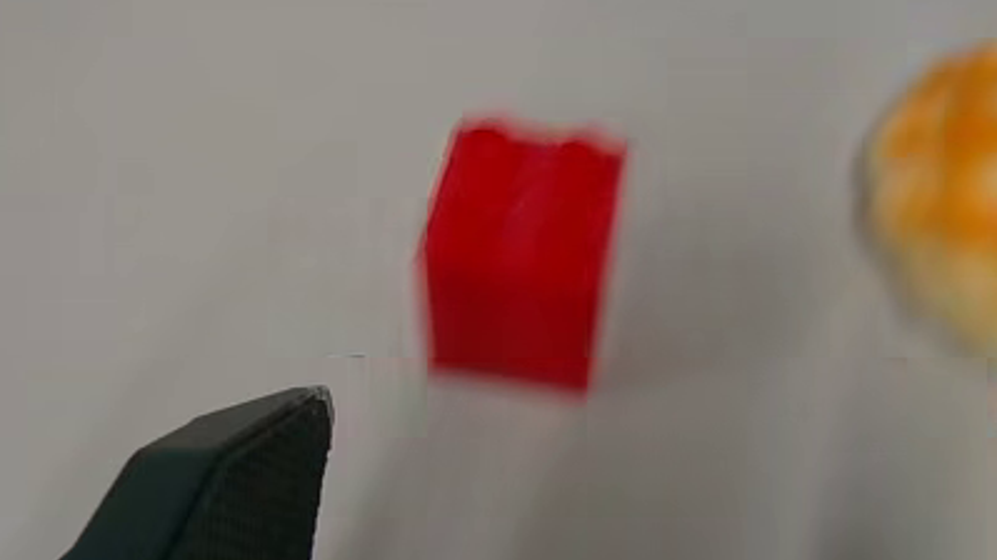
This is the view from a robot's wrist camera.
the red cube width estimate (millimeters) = 30
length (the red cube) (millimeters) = 46
